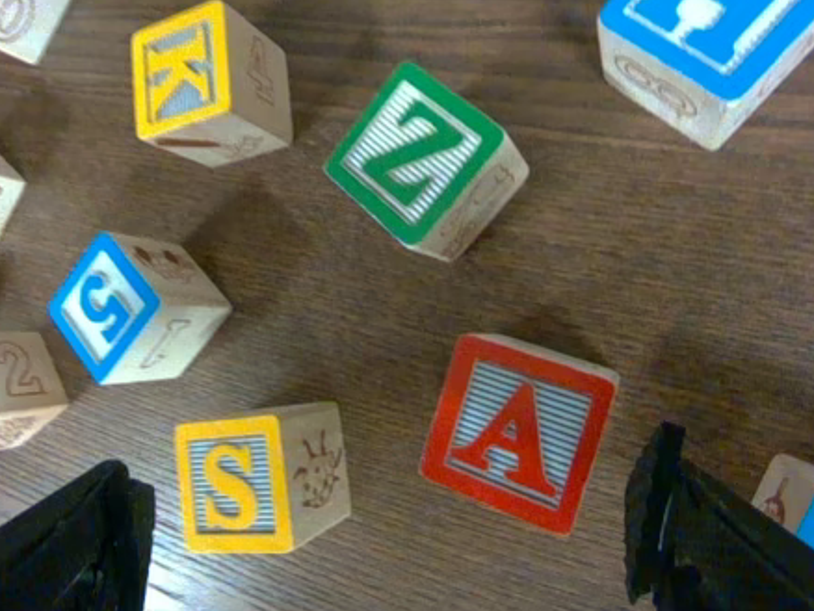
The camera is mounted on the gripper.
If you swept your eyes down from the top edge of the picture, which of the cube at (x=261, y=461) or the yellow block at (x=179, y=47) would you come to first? The yellow block.
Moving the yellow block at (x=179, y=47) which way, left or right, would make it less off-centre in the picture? Right.
